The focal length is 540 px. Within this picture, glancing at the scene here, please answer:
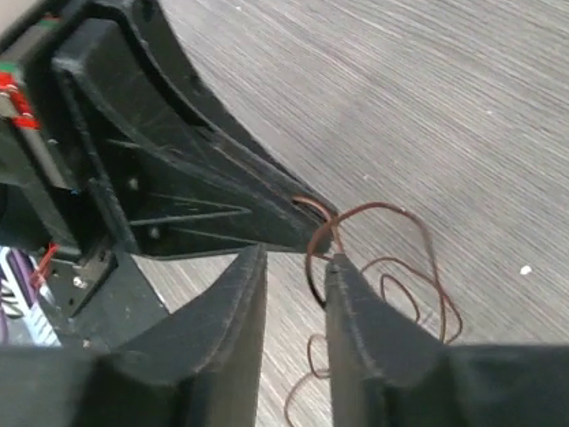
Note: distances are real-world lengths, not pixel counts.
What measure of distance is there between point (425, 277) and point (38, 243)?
34.4 cm

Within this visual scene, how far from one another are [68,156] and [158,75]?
0.040m

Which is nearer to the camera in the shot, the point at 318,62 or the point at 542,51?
the point at 542,51

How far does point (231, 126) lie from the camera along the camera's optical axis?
0.204m

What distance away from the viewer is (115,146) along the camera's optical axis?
0.607 feet

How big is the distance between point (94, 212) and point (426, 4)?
258 mm

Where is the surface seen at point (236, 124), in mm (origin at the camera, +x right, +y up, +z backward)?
(-18, 34, -206)

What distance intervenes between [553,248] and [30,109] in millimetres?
250

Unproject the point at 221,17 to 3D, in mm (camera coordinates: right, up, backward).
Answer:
(-54, 168, -454)

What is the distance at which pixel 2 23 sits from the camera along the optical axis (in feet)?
0.521

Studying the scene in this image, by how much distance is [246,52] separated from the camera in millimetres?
429

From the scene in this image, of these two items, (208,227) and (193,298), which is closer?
(193,298)

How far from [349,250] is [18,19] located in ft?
0.756

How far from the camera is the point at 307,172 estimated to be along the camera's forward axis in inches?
14.57

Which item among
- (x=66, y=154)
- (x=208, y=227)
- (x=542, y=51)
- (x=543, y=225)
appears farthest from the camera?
(x=542, y=51)

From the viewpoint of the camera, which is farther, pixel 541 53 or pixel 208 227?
pixel 541 53

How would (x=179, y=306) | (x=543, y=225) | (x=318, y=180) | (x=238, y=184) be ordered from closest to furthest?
(x=179, y=306) < (x=238, y=184) < (x=543, y=225) < (x=318, y=180)

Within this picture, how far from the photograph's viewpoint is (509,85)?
30.6 centimetres

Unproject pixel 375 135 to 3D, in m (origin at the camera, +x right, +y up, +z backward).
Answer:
(0.060, 0.051, -0.347)

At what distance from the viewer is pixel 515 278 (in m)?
0.282

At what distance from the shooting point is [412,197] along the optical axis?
324 millimetres

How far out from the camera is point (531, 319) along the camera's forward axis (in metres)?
0.273

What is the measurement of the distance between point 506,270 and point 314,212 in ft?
0.441
